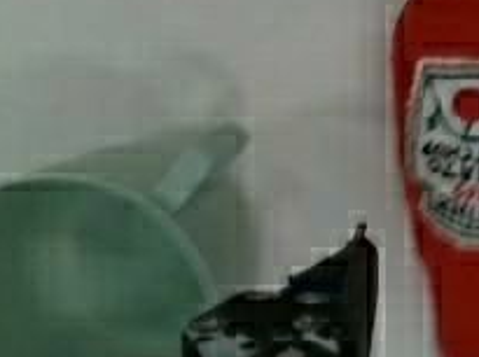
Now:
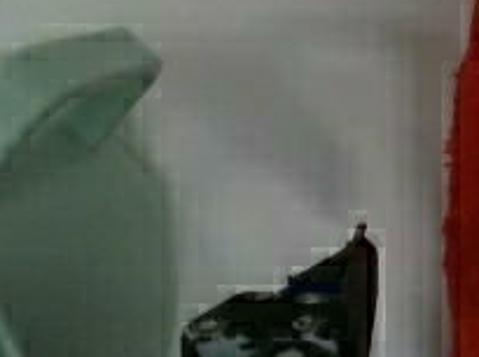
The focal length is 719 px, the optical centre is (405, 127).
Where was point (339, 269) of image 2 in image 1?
on the gripper
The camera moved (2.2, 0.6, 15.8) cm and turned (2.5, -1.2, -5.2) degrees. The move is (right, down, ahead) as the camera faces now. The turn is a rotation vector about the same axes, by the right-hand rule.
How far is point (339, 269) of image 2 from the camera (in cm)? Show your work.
In image 1: it moves with the camera, so can't triangulate
Depth ≈ 13.7 cm
